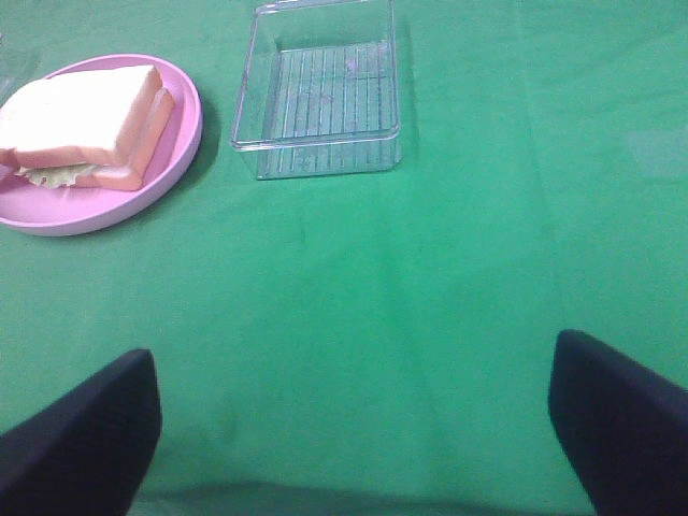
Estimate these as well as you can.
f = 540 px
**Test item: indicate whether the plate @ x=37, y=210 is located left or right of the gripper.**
Left

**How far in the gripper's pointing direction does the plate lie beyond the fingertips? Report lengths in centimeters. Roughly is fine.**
About 33 cm

